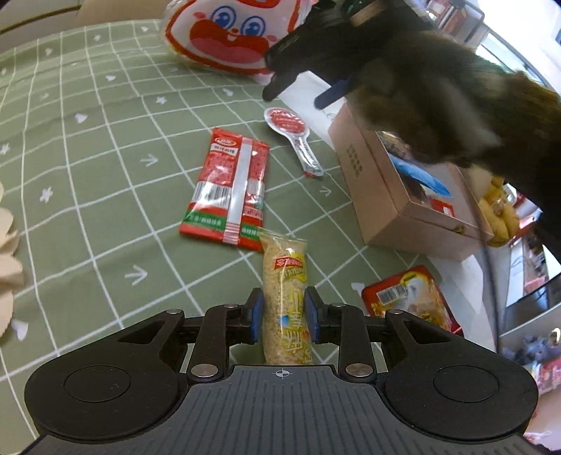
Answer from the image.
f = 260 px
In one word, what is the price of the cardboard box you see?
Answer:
Unknown; I can't tell that from the photo.
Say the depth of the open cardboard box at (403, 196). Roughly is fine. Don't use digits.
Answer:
Two hundred ten millimetres
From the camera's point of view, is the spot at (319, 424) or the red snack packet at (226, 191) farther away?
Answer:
The red snack packet at (226, 191)
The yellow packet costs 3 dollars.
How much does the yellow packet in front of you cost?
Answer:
3 dollars.
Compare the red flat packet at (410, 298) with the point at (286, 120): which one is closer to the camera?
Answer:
The red flat packet
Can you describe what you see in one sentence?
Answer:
Several colorful packets lie on a green surface with a white grid pattern, next to an open cardboard box, with a black gripper in the foreground and a blurry dark robotic arm above.
